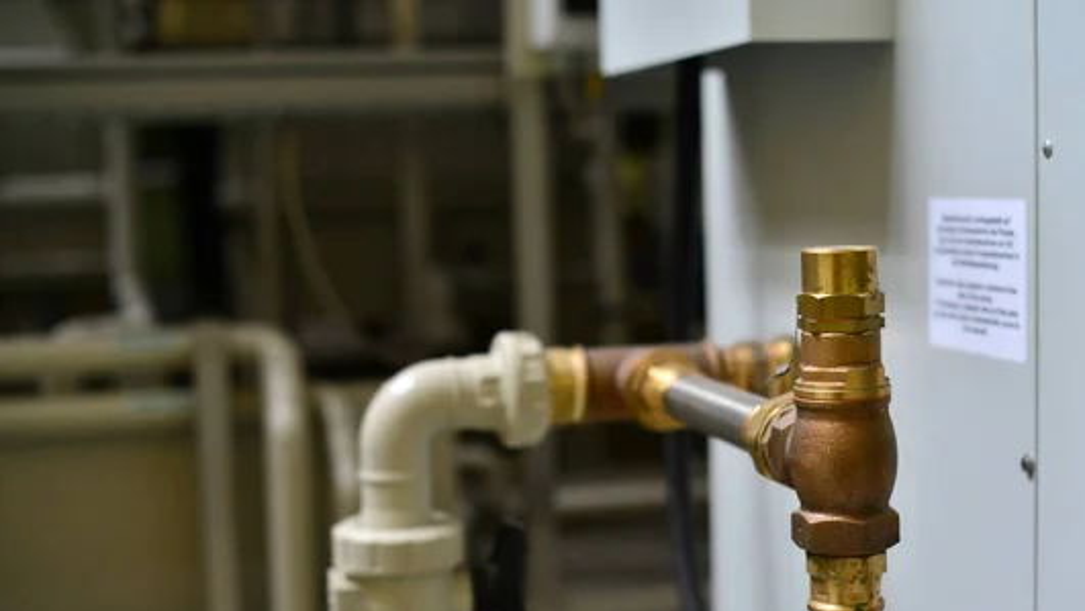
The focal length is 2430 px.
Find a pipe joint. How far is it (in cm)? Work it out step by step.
Pixel: (397, 548)
Edge pixels: (334, 550), (462, 546)
Span in pixels = √((462 − 334)² + (550 − 546)²) = 128 px
Actual span ≈ 9.0 cm
Distance = focal length × actual span ÷ span in pixels = 2430 × 9.0 ÷ 128 = 170.9 cm
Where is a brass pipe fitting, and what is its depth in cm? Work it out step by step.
Pixel: (840, 411)
Edge pixels: (836, 248), (844, 554)
Span in pixels = √((844 − 836)² + (554 − 248)²) = 306 px
Actual span ≈ 17.5 cm
Distance = focal length × actual span ÷ span in pixels = 2430 × 17.5 ÷ 306 = 139.0 cm
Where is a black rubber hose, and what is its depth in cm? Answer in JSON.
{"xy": [681, 327], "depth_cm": 191.0}
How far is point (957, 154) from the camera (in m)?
1.514
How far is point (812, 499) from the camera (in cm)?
140.3
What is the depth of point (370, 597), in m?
1.705
